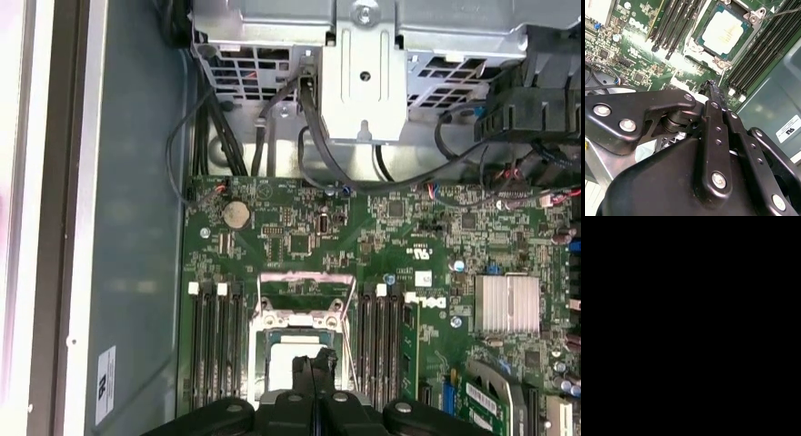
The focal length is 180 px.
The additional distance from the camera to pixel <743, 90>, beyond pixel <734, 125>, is 15.4 centimetres.
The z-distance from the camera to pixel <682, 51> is 25.4 centimetres.
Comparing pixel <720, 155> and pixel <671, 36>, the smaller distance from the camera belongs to pixel <720, 155>.
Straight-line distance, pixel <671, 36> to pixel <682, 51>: 2.5 centimetres.
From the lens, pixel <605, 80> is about 30.1 centimetres away.
